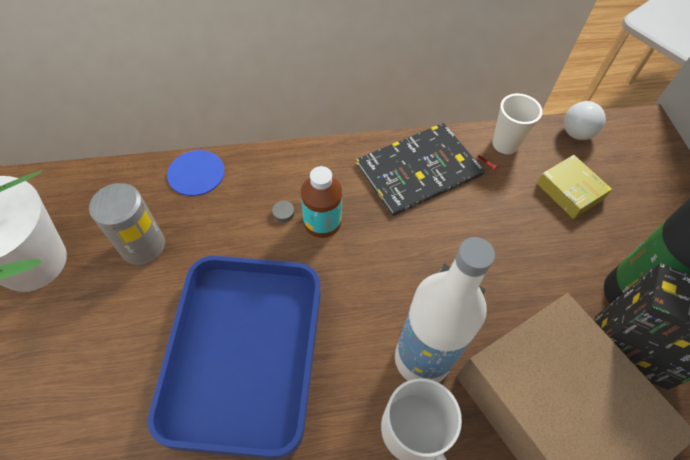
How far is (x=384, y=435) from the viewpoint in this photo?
2.034ft

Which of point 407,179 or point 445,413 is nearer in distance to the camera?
point 445,413

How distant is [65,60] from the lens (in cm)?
106.6

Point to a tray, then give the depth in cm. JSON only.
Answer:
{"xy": [238, 359], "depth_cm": 67.8}

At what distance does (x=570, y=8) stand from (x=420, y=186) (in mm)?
659

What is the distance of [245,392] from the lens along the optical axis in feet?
2.153

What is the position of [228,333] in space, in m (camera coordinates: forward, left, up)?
(0.696, 0.160, -0.143)

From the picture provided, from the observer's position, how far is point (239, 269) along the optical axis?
74.2 cm

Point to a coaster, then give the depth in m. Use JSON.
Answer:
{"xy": [195, 173], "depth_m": 0.835}

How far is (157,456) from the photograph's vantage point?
0.617 metres

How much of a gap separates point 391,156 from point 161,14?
1.844ft

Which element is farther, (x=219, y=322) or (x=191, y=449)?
(x=219, y=322)

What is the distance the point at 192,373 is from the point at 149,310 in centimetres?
11.6

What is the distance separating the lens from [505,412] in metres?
0.588

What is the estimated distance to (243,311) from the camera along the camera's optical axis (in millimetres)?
713

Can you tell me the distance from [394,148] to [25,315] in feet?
2.009

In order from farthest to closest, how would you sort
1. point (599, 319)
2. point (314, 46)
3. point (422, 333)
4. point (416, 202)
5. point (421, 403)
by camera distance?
point (314, 46), point (416, 202), point (599, 319), point (421, 403), point (422, 333)

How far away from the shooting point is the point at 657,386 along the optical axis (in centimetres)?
67.5

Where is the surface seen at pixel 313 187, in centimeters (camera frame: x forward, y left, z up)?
(70.1, 4.3, 5.9)
